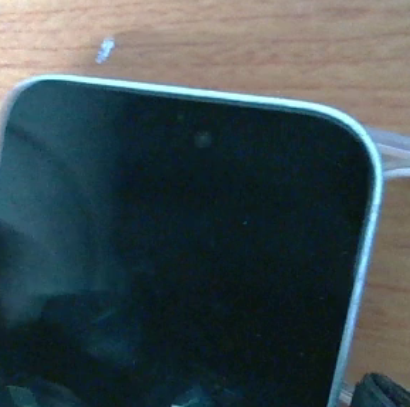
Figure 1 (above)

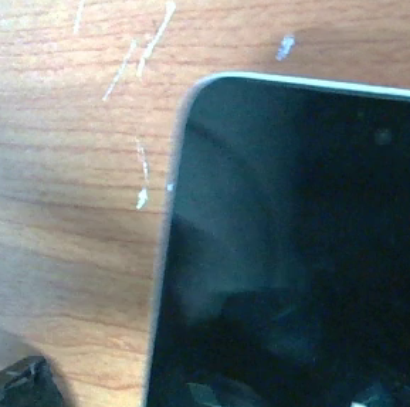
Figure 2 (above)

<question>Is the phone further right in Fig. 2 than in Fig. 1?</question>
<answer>yes</answer>
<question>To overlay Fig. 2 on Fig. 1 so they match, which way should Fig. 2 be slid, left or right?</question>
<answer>left</answer>
